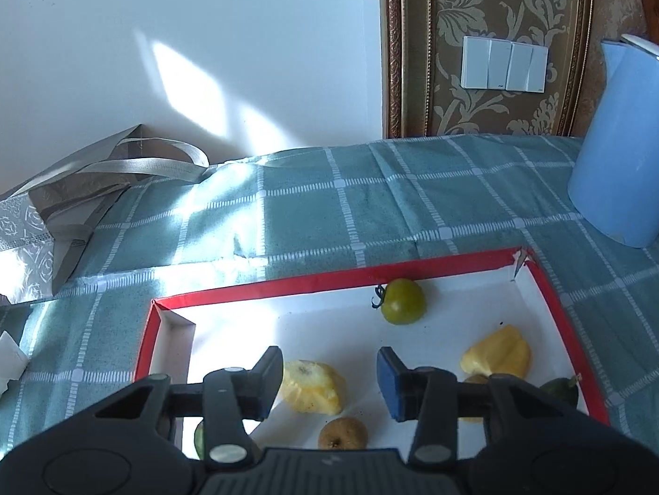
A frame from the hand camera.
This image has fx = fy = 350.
Looking at the picture, what's the actual width of the green tomato? Use cm. 3.3
What distance separates the red tray from the camera? Use cm. 26.7
In this image, which is closer: the green tomato or the kiwi? kiwi
How long would a straight line from the kiwi seen at x=342, y=433 to the green tomato seen at x=403, y=302 be? Use cm. 10.4
